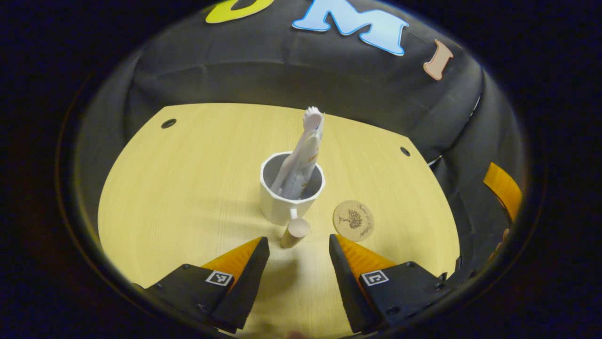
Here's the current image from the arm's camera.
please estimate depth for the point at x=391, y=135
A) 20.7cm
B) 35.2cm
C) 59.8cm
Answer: C
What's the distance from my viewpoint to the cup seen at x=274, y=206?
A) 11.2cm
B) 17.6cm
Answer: B
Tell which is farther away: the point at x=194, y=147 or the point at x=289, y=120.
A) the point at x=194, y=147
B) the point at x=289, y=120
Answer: B
